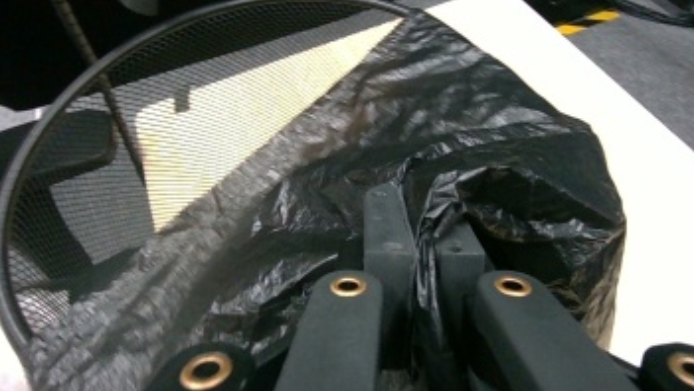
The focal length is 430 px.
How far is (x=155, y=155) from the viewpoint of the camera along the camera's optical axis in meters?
0.560

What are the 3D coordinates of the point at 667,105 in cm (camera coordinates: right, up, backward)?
(101.7, 28.6, -130.3)

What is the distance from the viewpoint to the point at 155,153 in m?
0.563

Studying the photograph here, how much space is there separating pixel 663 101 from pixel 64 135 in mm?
1576

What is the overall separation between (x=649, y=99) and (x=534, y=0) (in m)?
0.575

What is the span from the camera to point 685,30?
1463 millimetres

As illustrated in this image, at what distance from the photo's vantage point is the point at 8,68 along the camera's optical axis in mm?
1240

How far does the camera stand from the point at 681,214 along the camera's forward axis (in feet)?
1.447

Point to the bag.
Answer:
[513,160]

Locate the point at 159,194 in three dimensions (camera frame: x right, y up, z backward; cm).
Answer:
(-22.5, 0.1, -52.6)

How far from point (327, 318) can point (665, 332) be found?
44.9cm

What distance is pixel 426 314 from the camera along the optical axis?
0.078 m

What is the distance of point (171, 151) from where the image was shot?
561 millimetres

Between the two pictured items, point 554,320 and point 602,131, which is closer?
point 554,320

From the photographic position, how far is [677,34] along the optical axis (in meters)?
1.456

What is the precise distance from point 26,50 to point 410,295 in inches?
59.73

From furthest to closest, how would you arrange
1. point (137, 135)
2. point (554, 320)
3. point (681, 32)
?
point (681, 32)
point (137, 135)
point (554, 320)

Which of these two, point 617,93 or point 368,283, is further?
point 617,93
